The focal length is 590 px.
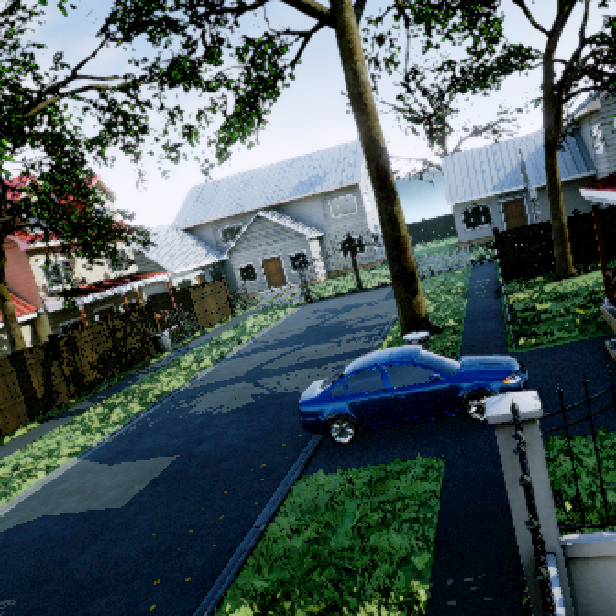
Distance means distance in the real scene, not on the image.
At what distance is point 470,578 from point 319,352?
1432 centimetres

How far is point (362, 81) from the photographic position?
1696 cm

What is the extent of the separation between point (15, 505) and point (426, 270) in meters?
27.0

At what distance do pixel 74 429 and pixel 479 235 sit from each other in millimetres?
30900

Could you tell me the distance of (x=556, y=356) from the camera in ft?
43.4

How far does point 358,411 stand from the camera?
11.4 meters

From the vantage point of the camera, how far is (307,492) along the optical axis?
32.3 ft

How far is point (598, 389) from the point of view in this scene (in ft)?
35.0

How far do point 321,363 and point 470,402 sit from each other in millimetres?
8649

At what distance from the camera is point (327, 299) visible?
112 ft

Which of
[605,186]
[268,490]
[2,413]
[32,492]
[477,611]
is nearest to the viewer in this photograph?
[477,611]

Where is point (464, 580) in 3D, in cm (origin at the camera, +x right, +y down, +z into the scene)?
(180, 312, 651)

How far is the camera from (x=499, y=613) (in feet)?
19.2

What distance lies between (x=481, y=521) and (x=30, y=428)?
16.5 metres

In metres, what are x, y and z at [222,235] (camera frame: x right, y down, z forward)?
(-6.49, -5.51, 46.05)

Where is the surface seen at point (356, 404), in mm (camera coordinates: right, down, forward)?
(976, 1906, 11401)

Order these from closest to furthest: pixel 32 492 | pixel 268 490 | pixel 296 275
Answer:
pixel 268 490, pixel 32 492, pixel 296 275

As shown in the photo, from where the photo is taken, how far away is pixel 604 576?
16.0 feet

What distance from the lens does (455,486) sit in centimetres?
866

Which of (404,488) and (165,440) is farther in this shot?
(165,440)

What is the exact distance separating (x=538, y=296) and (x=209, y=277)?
94.0 ft

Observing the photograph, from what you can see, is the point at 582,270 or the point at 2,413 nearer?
the point at 2,413
